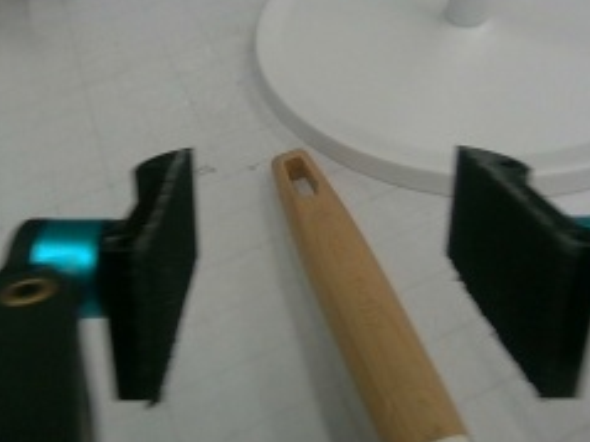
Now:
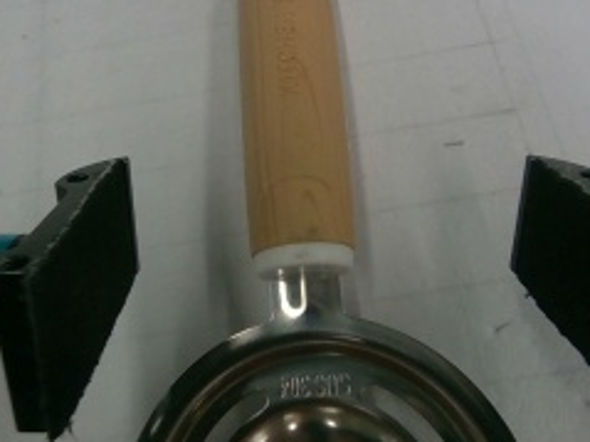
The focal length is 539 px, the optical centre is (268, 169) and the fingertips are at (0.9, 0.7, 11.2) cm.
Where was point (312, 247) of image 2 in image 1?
out of view
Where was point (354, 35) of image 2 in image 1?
[389, 269]
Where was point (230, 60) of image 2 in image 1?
[305, 309]
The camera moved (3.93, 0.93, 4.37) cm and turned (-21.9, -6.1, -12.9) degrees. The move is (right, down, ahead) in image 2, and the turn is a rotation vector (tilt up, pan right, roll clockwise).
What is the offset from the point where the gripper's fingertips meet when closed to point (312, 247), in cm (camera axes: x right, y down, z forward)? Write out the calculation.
Same point in image 1: out of view, so can't triangulate
Estimated depth ≈ 10.2 cm
Right of the camera = (x − centre x) × depth ÷ focal length = (312 − 268) × 10.2 ÷ 539 = 0.8 cm
Down from the camera = (y − centre y) × depth ÷ focal length = (247 − 169) × 10.2 ÷ 539 = 1.5 cm
From the fingertips = (right, down, depth) − fingertips = (0.8, 1.5, 10.2) − (0.9, 0.7, 11.2) = (-0.1, 0.8, -1.0) cm
Is that point where the fingertips would close? yes
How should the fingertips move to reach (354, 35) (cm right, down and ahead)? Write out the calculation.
Same point in image 1: (389, 269)
Lens distortion: small
Without the rotation = (389, 269) rotated by (21.9, 6.1, 12.9) degrees = (447, 94)
Parallax in x = 447 − 354 = 93 px
Pixels from centre = 447 − 268 = 179 px
Depth = (focal length × move right − pixels from centre × move ahead) ÷ parallax = (539 × 3.93 − 179 × 4.37) ÷ 93 = (2118.27 − 782.23) ÷ 93 = 1336.04 ÷ 93 = 14.4 cm
Right of the camera = (x − centre x) × depth ÷ focal length = (354 − 268) × 14.4 ÷ 539 = 2.3 cm
Down from the camera = (y − centre y) × depth ÷ focal length = (35 − 169) × 14.4 ÷ 539 = -3.6 cm
From the fingertips = (right, down, depth) − fingertips = (2.3, -3.6, 14.4) − (0.9, 0.7, 11.2) = (1.4, -4.3, 3.2) cm
Is that point where the fingertips would close? no
